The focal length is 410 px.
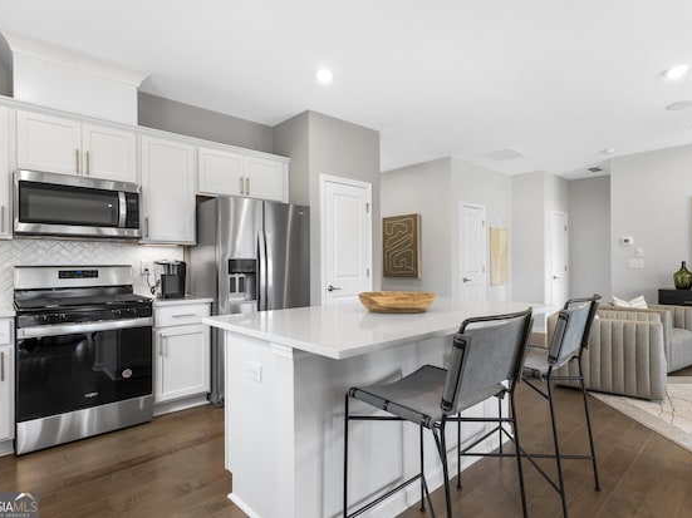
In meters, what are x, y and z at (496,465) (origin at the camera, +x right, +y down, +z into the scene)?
(0.87, 1.19, 2.29)

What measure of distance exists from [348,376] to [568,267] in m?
6.99

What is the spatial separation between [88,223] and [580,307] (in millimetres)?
3220

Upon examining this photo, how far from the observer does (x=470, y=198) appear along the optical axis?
20.2 ft

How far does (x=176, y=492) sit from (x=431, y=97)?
3.56m

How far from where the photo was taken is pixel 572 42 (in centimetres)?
277

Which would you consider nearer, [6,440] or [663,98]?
[6,440]

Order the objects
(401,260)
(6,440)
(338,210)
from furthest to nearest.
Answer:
(401,260)
(338,210)
(6,440)

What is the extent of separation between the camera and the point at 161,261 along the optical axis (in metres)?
3.62

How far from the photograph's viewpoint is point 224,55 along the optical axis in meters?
3.03

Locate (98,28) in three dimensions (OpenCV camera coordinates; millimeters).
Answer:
(-1599, -1498, 2704)

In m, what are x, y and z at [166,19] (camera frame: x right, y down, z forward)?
(-1.12, -1.50, 2.59)

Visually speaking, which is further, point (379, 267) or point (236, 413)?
point (379, 267)

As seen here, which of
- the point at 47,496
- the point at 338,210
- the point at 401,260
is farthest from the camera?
the point at 401,260

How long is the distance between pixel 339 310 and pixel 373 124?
2789 mm

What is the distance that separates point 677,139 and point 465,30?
13.3ft

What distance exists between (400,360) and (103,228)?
7.97ft

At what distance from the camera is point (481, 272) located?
20.9 feet

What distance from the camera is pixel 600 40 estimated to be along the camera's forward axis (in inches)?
108

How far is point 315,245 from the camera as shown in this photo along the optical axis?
4.04 metres

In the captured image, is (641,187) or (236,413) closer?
(236,413)

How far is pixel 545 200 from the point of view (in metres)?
6.60

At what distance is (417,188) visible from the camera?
6.30 metres
